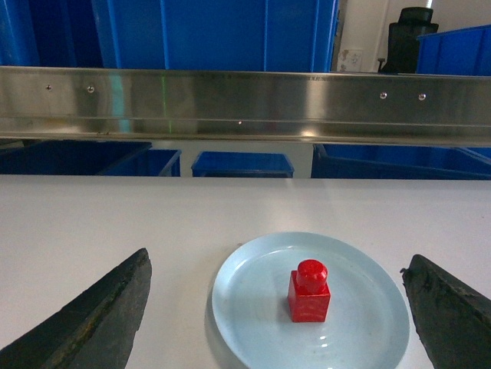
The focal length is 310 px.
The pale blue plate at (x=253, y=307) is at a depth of 12.0 inches.
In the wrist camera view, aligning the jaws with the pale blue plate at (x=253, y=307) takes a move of 0.4 inches to the left and 7.2 inches down.
